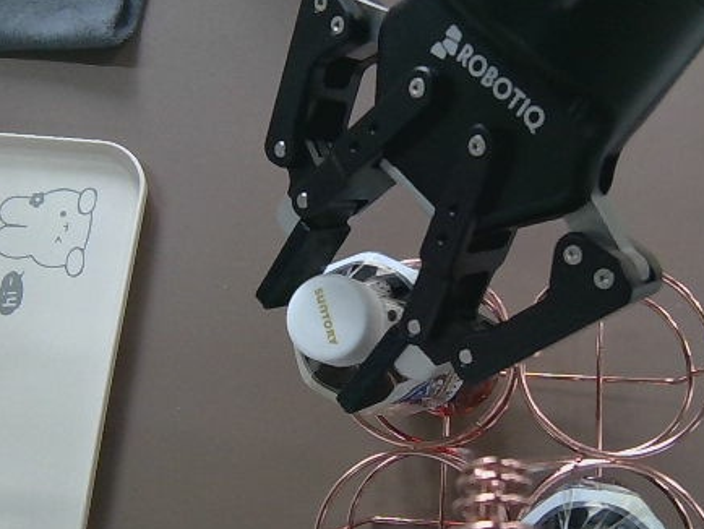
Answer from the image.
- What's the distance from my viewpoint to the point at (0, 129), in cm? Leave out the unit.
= 53.1
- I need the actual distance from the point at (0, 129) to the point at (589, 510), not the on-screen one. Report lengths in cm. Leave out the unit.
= 44.6
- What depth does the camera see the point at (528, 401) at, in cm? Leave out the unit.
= 44.6
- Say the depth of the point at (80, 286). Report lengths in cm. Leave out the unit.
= 49.5
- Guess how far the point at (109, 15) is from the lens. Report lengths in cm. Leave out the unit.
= 52.4
